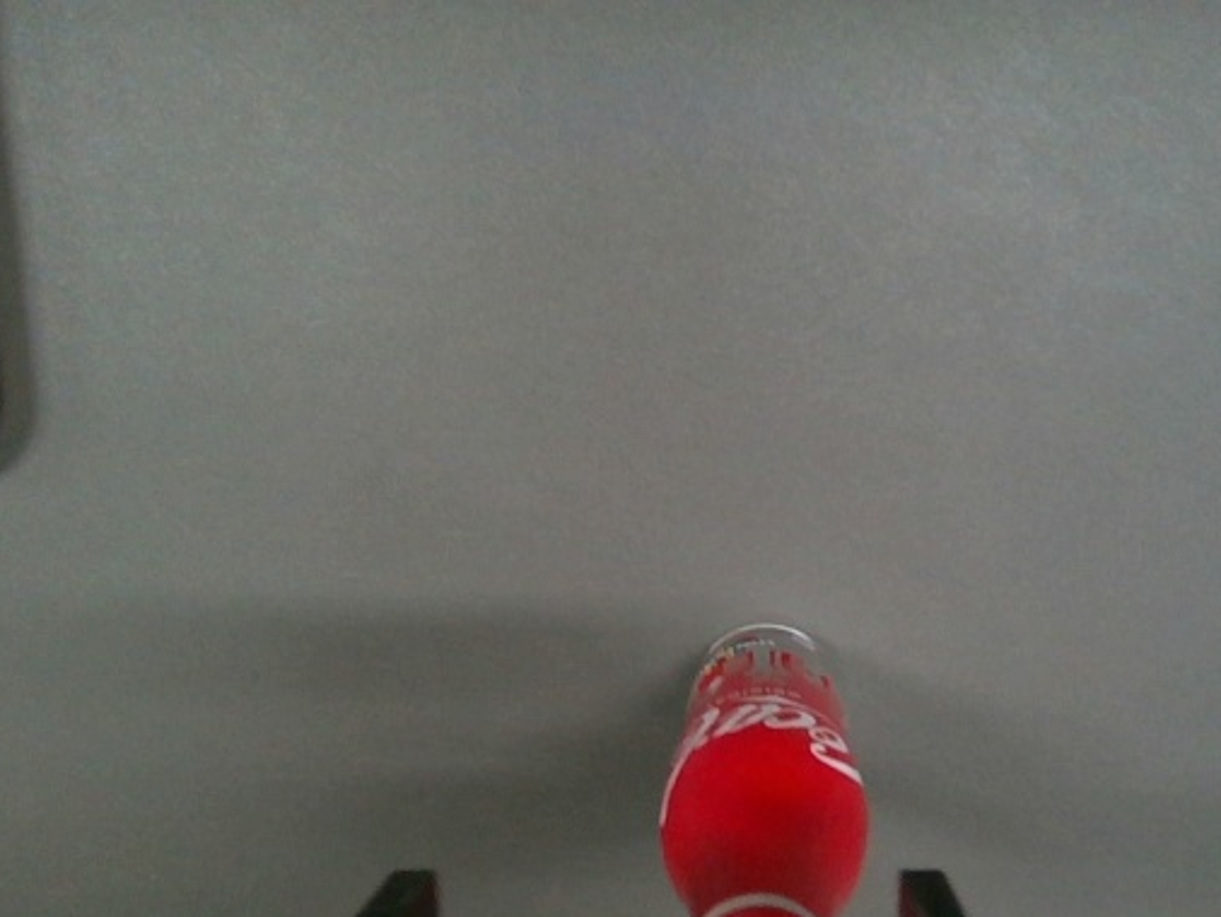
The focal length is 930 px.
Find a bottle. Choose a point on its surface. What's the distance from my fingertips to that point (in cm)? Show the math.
Where the fingertips would meet: at (658, 899), depth ~ 15.5 cm
Bottle: at (766, 795), depth ~ 20.3 cm
Ahead = object depth - fingertip depth = 20.3 - 15.5 = 4.8 cm
Right of the fingertips ~ 2.1 cm
Down from the fingertips ~ -0.6 cm
Straight-line distance = sqrt(ahead**2 + right**2 + down**2) = sqrt(4.8**2 + 2.1**2 + (-0.6)**2) = 5.3 cm
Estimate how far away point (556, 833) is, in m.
0.348
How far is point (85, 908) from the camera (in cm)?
36.2
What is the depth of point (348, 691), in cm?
34.0
